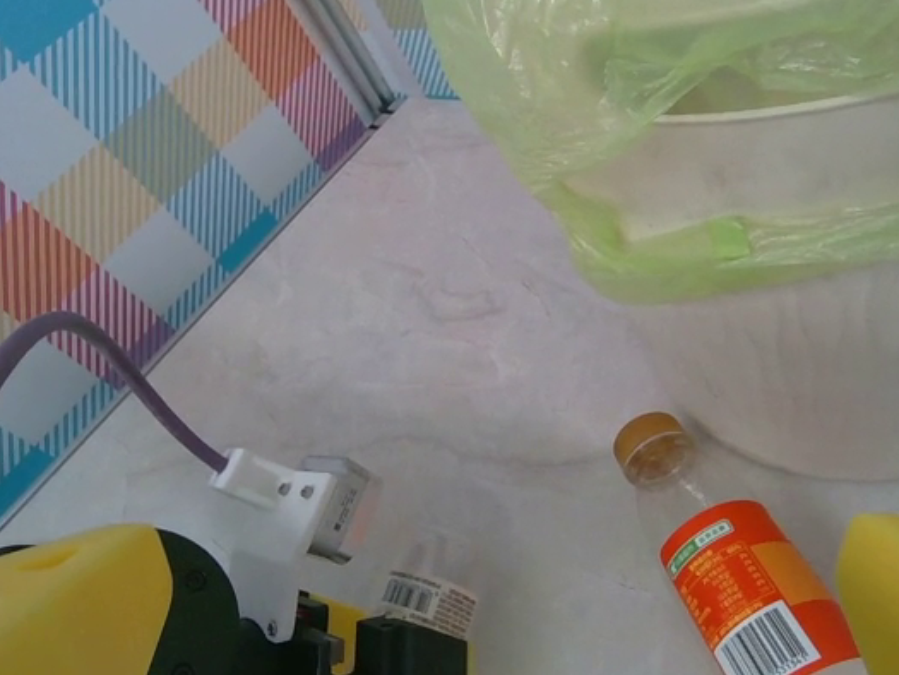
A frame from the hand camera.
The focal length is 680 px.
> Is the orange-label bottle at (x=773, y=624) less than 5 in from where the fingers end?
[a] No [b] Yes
[a] No
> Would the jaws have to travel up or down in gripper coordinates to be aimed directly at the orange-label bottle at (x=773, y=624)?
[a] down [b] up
[a] down
